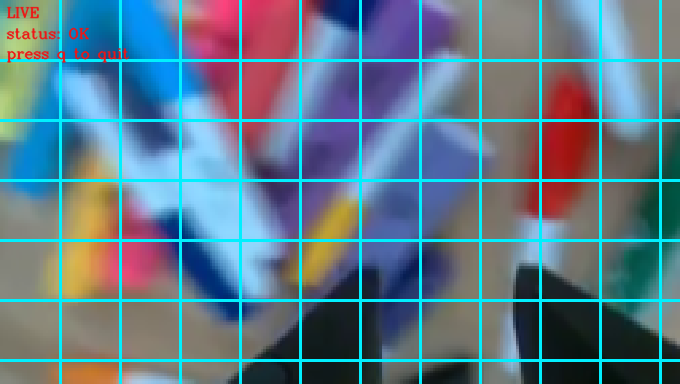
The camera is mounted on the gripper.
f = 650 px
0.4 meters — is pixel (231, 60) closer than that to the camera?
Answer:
Yes
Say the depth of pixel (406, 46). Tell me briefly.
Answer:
Close to 0.166 meters.
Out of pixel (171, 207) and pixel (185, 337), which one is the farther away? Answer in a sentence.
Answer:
I think pixel (185, 337).
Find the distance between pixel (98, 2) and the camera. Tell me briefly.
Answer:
0.202 meters.
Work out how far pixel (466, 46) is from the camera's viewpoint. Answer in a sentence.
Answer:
That's 0.174 meters.
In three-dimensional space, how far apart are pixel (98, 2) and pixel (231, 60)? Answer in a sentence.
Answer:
My estimate is 0.048 meters.
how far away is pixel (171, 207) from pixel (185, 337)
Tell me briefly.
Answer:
Roughly 0.072 meters.
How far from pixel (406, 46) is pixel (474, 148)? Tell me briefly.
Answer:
Somewhere around 0.031 meters.
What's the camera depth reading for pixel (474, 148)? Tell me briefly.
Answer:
0.167 meters from the camera.
